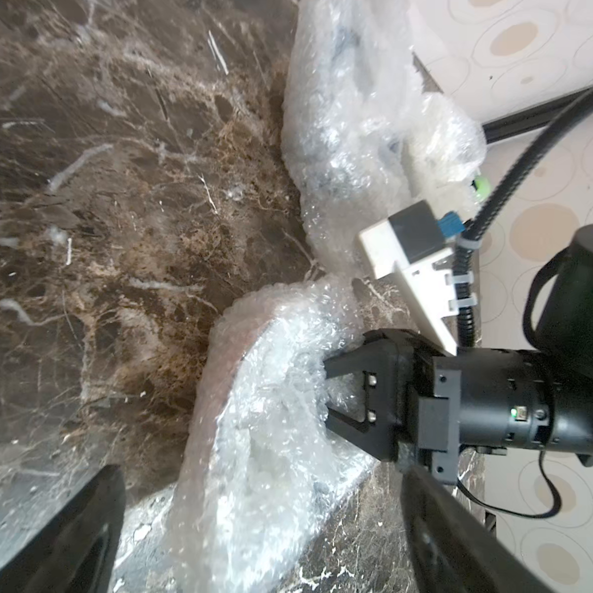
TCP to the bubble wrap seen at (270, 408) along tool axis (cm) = 6
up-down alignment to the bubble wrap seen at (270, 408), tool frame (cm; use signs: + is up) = -4
